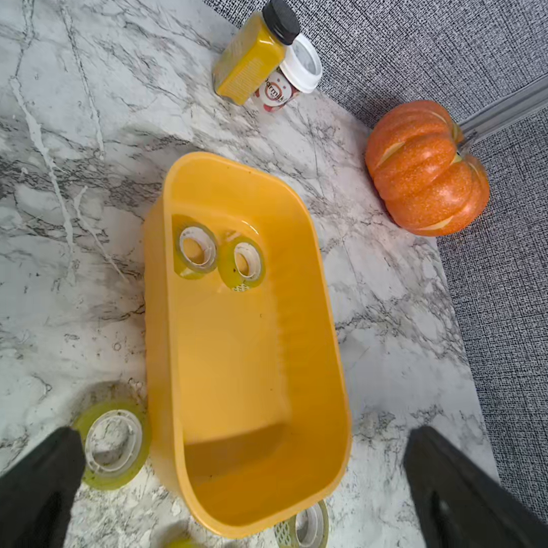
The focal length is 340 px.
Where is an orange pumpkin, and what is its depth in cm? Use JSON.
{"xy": [432, 185], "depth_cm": 49.8}
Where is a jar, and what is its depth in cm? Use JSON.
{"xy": [296, 77], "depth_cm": 38.7}
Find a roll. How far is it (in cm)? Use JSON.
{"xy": [113, 424], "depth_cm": 22.2}
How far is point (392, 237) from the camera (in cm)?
57.3
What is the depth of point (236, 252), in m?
0.33
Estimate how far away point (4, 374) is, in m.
0.20
